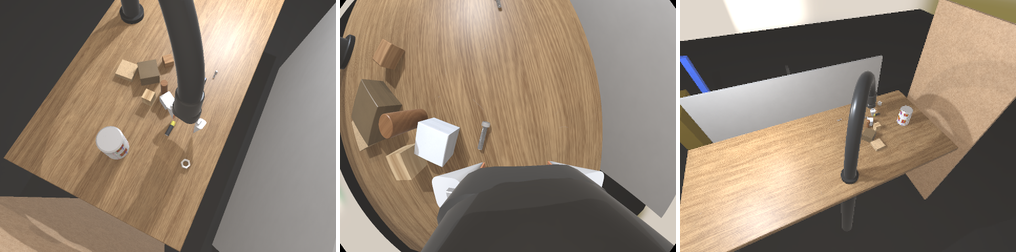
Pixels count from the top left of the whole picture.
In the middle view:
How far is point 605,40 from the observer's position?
0.985 ft

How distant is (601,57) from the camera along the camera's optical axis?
1.186 ft

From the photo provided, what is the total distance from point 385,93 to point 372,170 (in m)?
0.182

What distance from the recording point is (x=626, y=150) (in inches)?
13.14

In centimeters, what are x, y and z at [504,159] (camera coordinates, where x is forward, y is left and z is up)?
(15.4, 0.5, -4.1)

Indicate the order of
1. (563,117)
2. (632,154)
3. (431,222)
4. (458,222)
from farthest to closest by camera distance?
(632,154), (431,222), (563,117), (458,222)

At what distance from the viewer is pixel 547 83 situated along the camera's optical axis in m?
0.141

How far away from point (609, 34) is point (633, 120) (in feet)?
1.057

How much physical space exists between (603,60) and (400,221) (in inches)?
33.14

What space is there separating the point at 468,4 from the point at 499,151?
20.5cm

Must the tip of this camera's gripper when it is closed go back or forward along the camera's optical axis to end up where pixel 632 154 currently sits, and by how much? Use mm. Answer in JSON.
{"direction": "forward", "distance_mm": 159}

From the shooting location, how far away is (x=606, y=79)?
379 millimetres

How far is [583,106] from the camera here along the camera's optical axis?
149mm

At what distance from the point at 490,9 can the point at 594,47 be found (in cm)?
49.5

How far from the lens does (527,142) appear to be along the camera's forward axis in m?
0.152

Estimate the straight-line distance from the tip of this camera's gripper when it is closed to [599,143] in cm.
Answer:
13.5

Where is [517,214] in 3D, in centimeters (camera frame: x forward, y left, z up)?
(1.8, -0.2, -1.5)

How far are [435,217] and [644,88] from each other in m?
0.621

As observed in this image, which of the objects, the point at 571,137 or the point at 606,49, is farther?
the point at 606,49

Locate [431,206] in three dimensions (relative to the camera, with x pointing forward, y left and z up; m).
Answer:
(0.164, 0.135, -0.140)

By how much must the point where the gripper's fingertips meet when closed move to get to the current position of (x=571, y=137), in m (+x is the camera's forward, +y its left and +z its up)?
(0.012, -0.074, 0.030)

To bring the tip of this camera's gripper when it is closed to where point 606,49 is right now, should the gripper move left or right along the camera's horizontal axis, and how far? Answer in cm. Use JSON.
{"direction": "right", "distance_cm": 36.2}

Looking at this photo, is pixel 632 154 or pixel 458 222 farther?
pixel 632 154

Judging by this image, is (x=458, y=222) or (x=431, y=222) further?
(x=431, y=222)

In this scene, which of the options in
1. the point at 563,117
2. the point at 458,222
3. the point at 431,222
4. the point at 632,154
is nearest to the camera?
the point at 458,222

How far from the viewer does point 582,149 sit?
16.1cm

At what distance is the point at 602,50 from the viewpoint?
1.120 feet
